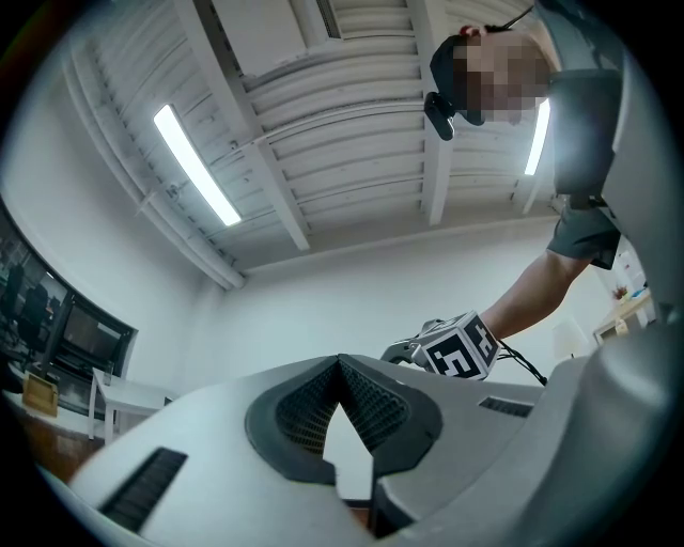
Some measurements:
Q1. Ranking the point at (205, 168) and the point at (215, 373) by distance from the camera, which comes out farther?
A1. point at (215, 373)

Q2. Determine the distance from the point at (444, 227) to the point at (435, 252). In feet, please. No need to be exact. Digits only.
A2. 1

Q3. Give an estimate of the distance between the point at (224, 355) and the point at (336, 274). In feet, please. No need to be exact. Digits only.
A3. 5

Q4. what is distance of the point at (397, 282) to the camera
In feet, please. No need to be exact. Digits only.
A4. 5

Q5. I want to know how far the point at (435, 252) is from the camera. In feet, please. No need to be exact. Digits only.
A5. 5

